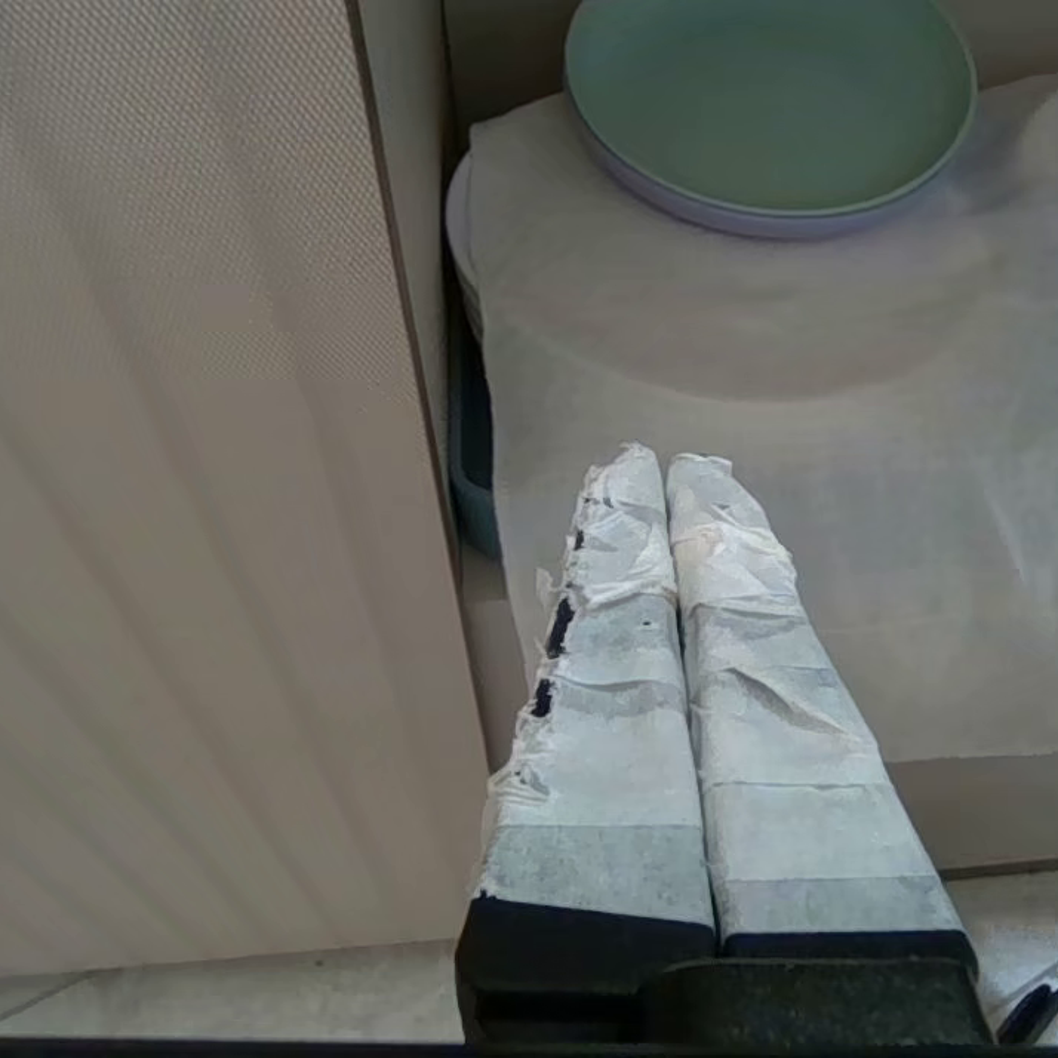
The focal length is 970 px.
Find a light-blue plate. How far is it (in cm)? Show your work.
Pixel: (775, 108)
Edges: (581, 119), (969, 119)
Size in pixels = 969 - 581 = 388 px
True size ≈ 18.6 cm
Depth = focal length × true size / size in pixels = 970 × 18.6 / 388 = 46.5 cm
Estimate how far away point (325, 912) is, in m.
0.580
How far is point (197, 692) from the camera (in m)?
0.381
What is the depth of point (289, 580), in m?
0.331
